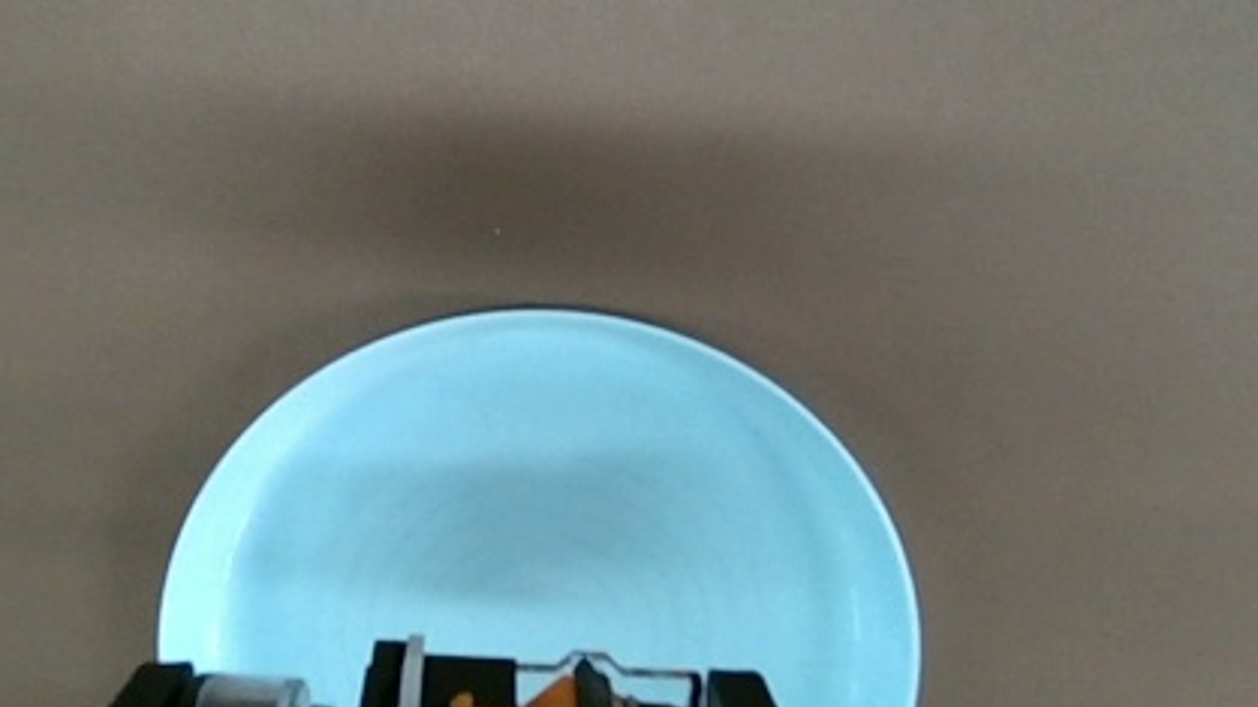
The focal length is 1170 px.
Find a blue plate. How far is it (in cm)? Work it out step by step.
Location: (501, 485)
Edge pixels: (219, 467), (910, 587)
Span in pixels = √((910 - 219)² + (587 - 467)²) = 701 px
Actual span ≈ 16.5 cm
Depth = focal length × actual span / span in pixels = 1170 × 16.5 / 701 = 27.5 cm
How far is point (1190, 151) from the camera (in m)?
0.266
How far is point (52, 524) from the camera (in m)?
0.291
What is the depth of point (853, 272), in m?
0.274
